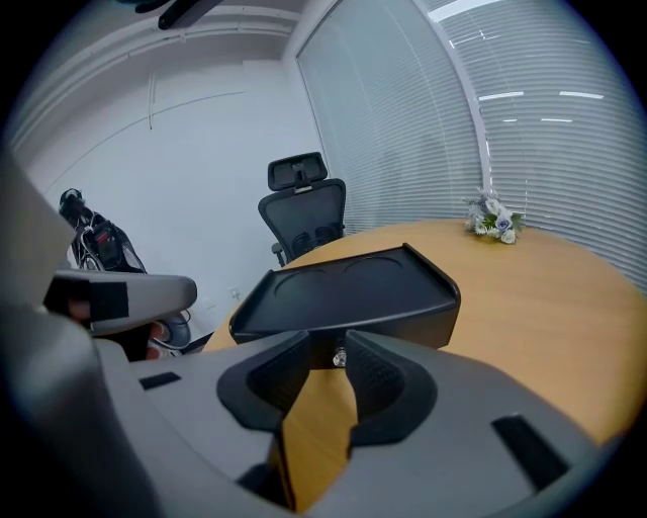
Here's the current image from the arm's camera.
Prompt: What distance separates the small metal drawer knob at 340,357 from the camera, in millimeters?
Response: 127 mm

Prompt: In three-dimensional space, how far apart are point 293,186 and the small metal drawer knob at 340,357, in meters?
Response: 0.778 m

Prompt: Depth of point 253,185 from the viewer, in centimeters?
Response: 109.7 cm

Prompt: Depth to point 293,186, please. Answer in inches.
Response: 28.7 in

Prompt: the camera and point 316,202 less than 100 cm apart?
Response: yes

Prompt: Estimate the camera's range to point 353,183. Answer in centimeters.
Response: 103.3 cm

